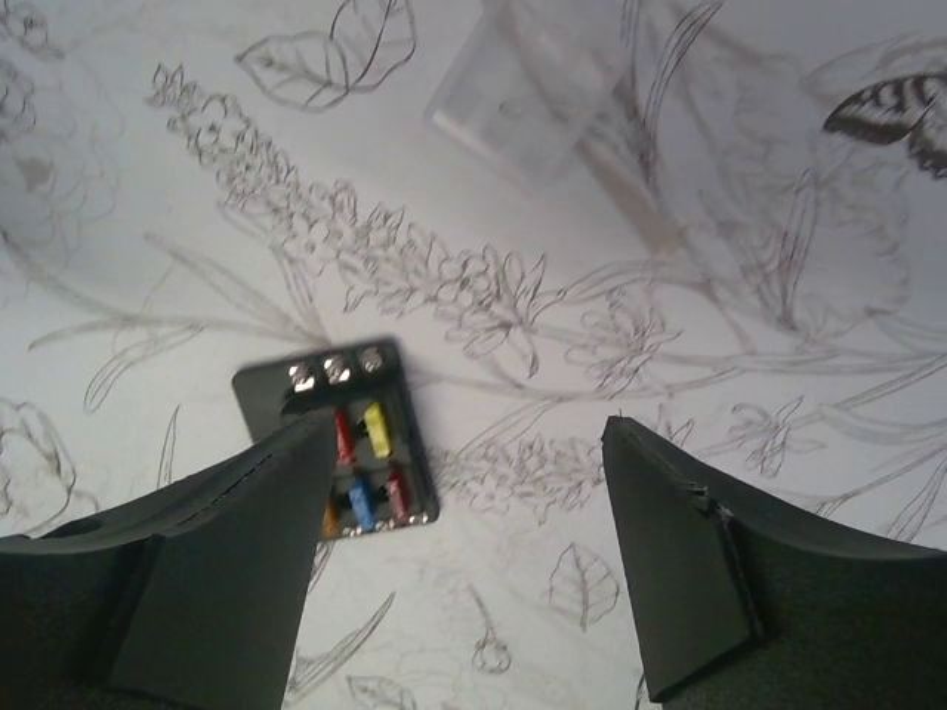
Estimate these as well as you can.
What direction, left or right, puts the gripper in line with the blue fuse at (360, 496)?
The blue fuse at (360, 496)? left.
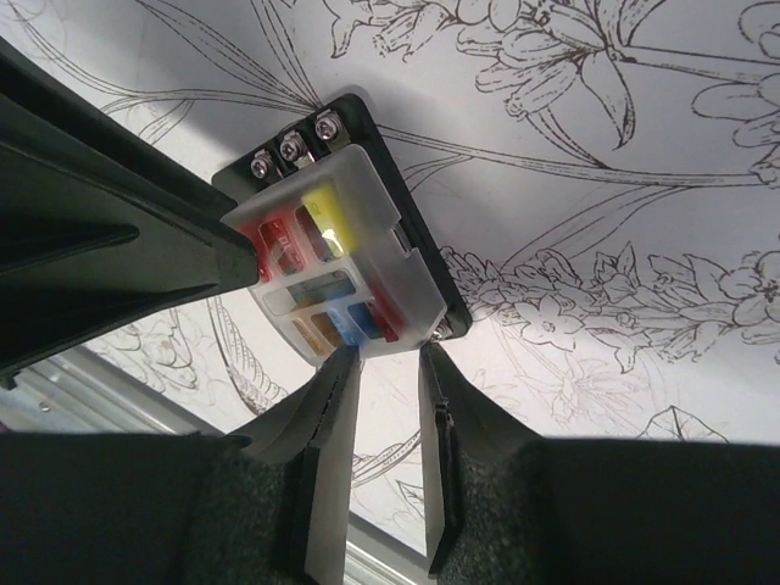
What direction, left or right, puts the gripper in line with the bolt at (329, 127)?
The bolt at (329, 127)? left.
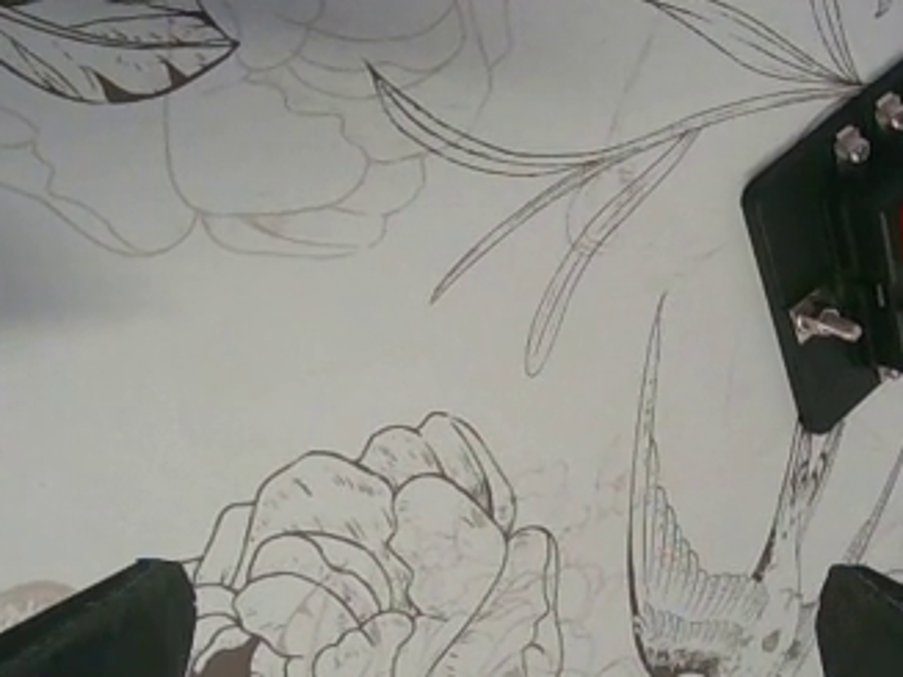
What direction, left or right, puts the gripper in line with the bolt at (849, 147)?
The bolt at (849, 147)? right.
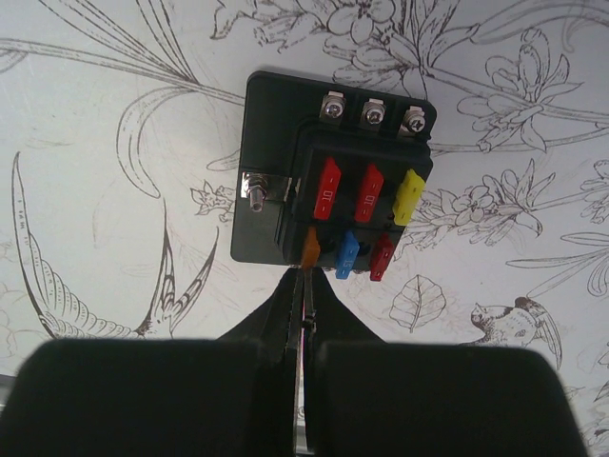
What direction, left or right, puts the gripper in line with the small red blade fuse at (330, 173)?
The small red blade fuse at (330, 173)? right.
